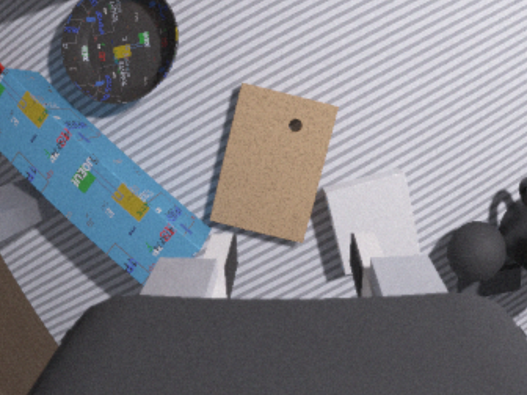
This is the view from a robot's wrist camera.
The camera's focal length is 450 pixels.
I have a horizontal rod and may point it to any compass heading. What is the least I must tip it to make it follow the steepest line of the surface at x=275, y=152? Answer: About 0°
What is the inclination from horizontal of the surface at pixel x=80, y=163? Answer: About 0°
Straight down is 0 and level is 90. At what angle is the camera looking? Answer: About 12°
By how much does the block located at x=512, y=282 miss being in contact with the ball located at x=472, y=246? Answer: About 0.007 m
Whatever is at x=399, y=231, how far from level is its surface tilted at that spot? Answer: About 0°
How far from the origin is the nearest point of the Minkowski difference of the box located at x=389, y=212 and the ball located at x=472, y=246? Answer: About 0.027 m
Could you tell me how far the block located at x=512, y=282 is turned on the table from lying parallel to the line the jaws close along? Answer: About 4°
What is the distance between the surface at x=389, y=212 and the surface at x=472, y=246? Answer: About 0.081 m
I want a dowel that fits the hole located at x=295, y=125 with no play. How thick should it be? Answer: About 0.012 m
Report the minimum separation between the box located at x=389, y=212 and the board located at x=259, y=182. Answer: About 0.006 m
